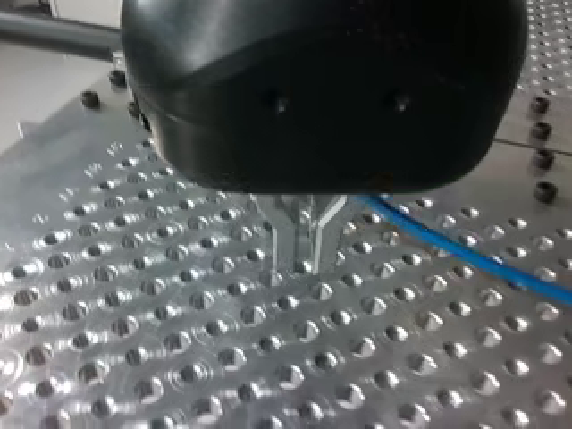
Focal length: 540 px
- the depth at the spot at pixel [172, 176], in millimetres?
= 258
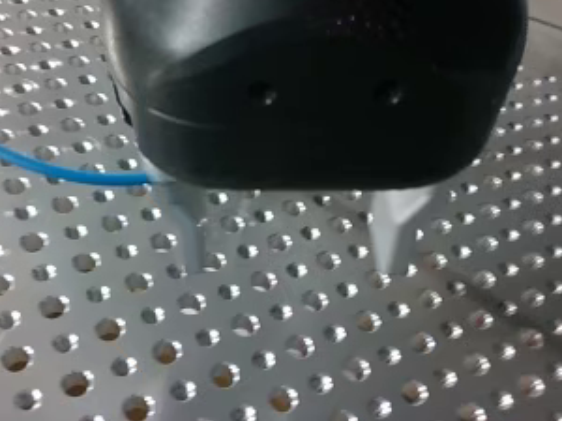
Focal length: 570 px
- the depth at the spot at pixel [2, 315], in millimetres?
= 177
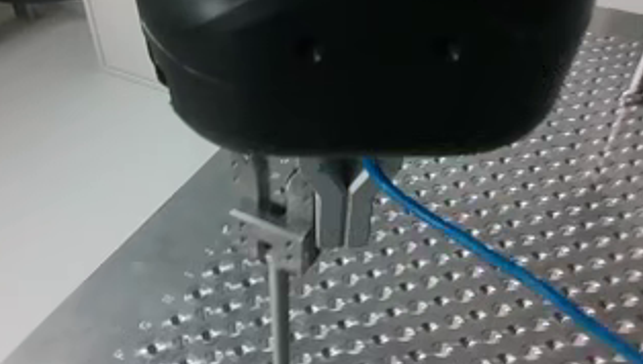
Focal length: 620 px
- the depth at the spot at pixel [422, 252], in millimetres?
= 373
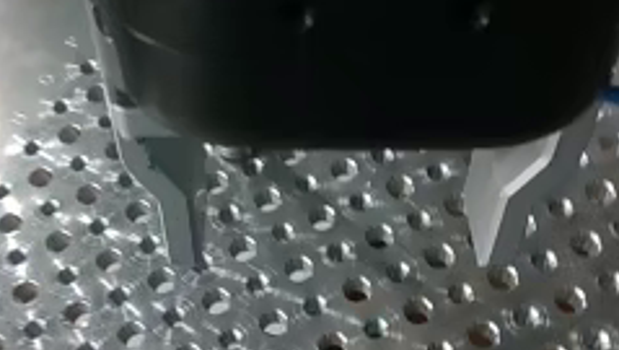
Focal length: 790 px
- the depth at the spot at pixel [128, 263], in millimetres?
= 260
